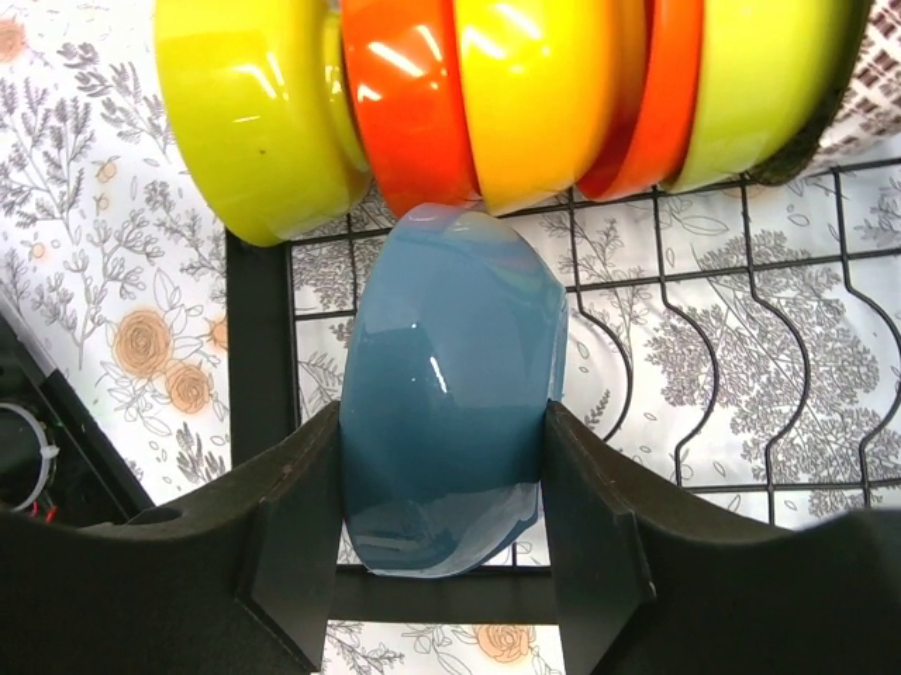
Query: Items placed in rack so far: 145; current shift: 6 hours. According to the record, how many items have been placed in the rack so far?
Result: 145 items
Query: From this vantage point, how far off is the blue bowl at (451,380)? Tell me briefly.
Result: Estimated at 12.5 cm.
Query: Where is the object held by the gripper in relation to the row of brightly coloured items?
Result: It is next to the row of brightly coloured items.
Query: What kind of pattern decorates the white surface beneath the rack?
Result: A floral pattern
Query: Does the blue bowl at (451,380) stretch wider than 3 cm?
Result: yes
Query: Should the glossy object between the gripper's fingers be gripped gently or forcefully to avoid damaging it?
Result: Gently
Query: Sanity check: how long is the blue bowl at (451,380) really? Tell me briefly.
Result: Looks like 10.1 cm.
